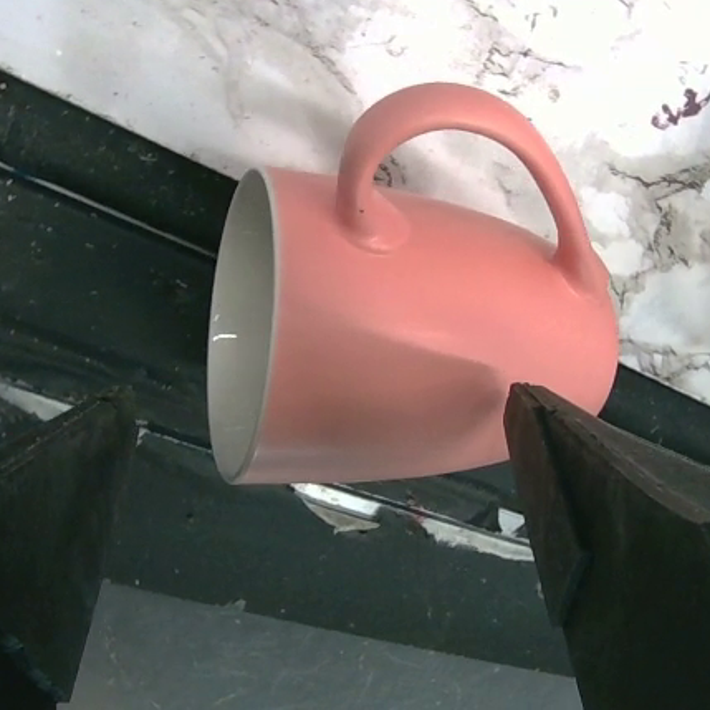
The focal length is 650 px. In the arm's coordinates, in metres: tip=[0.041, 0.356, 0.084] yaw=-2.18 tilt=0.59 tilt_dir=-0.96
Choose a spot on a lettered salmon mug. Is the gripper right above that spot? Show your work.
Lettered salmon mug: at (383, 313)
Going straight down, the gripper lands at: (323, 402)
Error right in the picture ≈ 0.012 m
Error up in the picture ≈ 0.022 m
Picture right, in the arm's axes = (cos(yaw), sin(yaw)) = (cos(-2.18), sin(-2.18)) = (-0.572, -0.820)
Picture up, in the arm's axes = (-sin(yaw), cos(yaw)) = (0.820, -0.572)
Move = error right · picture right + error up · picture up = 0.012 · (-0.572, -0.820) + 0.022 · (0.820, -0.572) = (0.011, -0.022) m
Goal = tip + move = (0.041, 0.356) + (0.011, -0.022) = (0.052, 0.334) m
Length of the move = √(0.011² + (-0.022)²) = 0.025 m
Lined up (within 0.02 m)? 0.025 ≥ 0.02, so no
